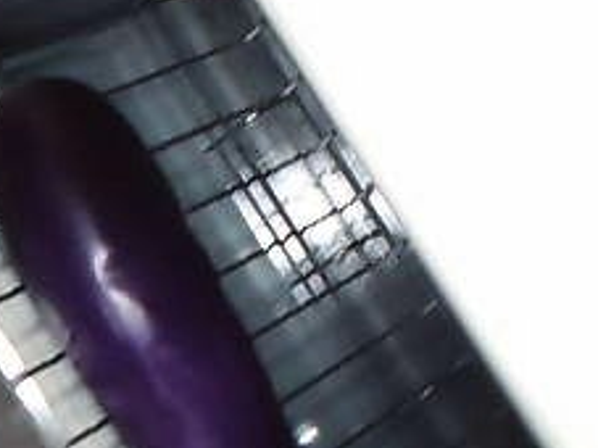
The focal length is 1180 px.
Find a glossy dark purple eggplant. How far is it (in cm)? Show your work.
Location: (101, 241)
Edges: (120, 424), (254, 351)
Span in the image = √((254 − 120)² + (424 − 351)²) = 153 px
Physical span ≈ 4.6 cm
Depth = focal length × physical span / span in the image = 1180 × 4.6 / 153 = 35.5 cm
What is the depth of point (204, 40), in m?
0.480
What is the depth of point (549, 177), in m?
0.290
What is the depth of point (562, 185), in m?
0.292
